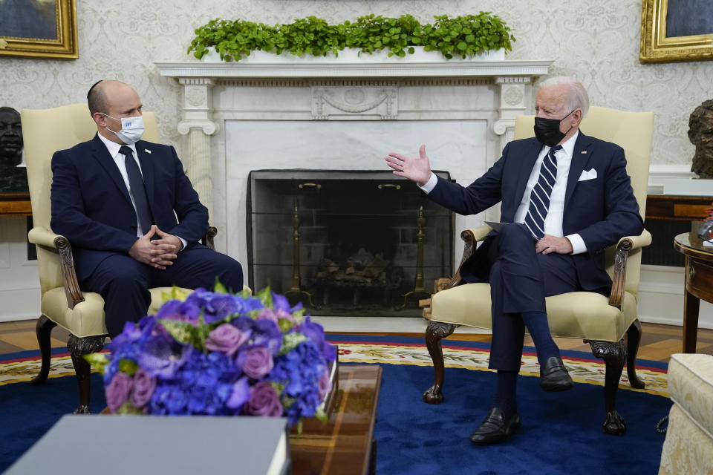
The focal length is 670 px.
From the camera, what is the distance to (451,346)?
3.52 m

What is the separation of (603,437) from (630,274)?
650mm

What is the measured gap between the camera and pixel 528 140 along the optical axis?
280 centimetres

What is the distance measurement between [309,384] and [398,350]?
2.29m

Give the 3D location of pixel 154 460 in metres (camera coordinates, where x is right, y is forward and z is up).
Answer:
(-0.29, 0.95, -0.32)

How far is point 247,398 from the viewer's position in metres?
1.11

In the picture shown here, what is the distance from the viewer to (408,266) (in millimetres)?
4070

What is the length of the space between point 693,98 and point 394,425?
287 centimetres

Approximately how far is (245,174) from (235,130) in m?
0.28

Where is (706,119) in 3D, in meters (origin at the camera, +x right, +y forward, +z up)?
(1.80, 3.47, 0.61)

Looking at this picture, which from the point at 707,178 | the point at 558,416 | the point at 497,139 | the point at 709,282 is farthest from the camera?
the point at 497,139

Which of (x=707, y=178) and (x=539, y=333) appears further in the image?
(x=707, y=178)

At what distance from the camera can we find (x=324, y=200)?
431 centimetres

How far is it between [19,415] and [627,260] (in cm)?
230

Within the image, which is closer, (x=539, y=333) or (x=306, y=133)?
(x=539, y=333)

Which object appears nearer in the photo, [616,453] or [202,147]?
[616,453]

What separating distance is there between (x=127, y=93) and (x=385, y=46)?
178 centimetres

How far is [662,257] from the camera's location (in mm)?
4043

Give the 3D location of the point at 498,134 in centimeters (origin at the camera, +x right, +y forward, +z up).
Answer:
(87, 413, 63)

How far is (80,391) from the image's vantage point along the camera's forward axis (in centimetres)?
235

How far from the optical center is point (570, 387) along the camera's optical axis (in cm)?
202

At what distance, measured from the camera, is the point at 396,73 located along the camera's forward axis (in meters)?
3.98

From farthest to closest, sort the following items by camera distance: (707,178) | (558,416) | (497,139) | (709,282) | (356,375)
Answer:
1. (497,139)
2. (707,178)
3. (558,416)
4. (709,282)
5. (356,375)
